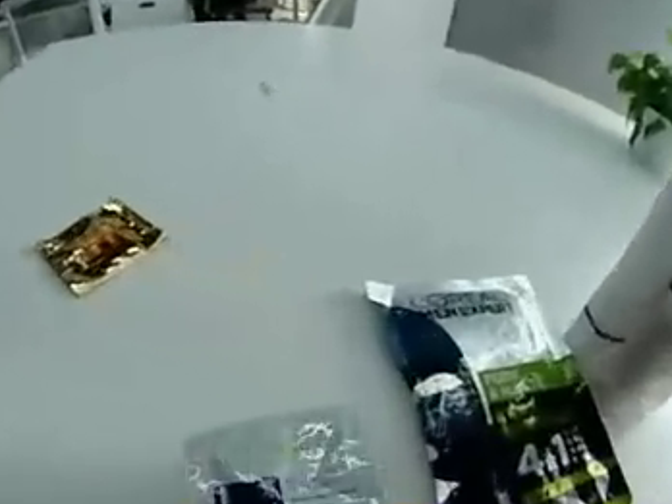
> What's the distance to the spot at (365, 302) from the camera position, in inches? Leave out the unit.
8.5
> How far does the spot at (294, 472) lie from the point of view of this shot, in inches? Leave out the unit.
4.6
> I'd like the distance from the camera to the spot at (221, 336). (in inches) Leave out the unit.
7.2
> I'd like to know how much farther the spot at (410, 29) is than the spot at (369, 389) from where the camera is. (in inches) Leave out the unit.
95.4
> Which is at a greater distance from the camera, the spot at (526, 327) or the spot at (458, 41)?
spot at (458, 41)
> Could you tell me how far apart the spot at (369, 389) and the spot at (410, 29) really are, in inches? Leave out the unit.
118.0
